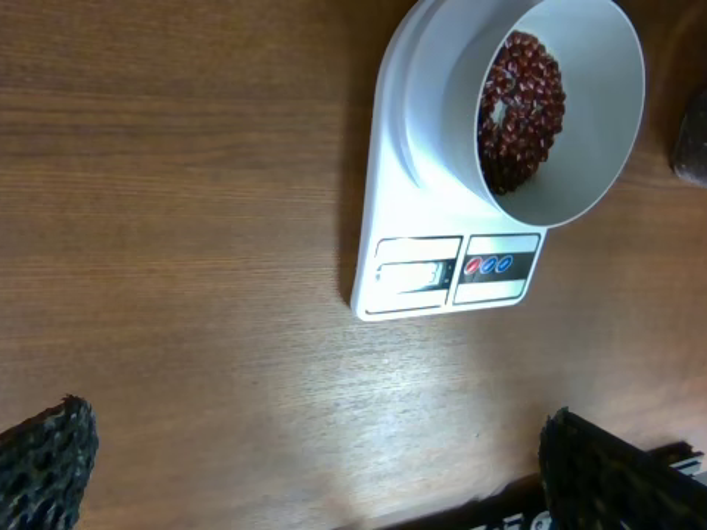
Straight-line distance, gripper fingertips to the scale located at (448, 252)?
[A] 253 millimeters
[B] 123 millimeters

A

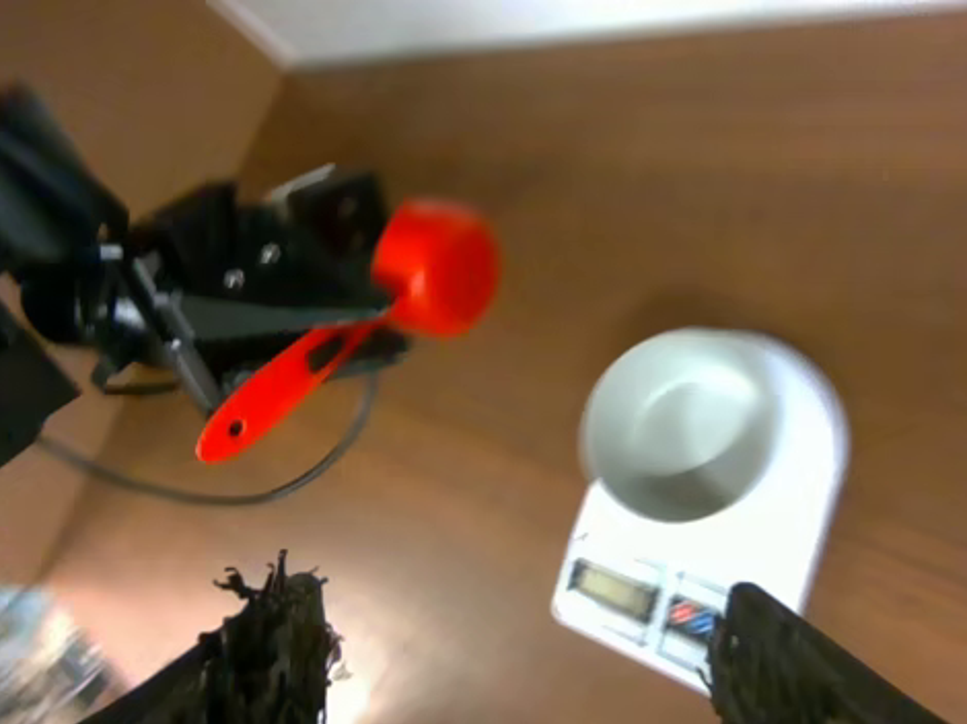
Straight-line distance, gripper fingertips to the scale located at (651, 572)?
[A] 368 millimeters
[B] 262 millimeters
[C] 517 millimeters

A

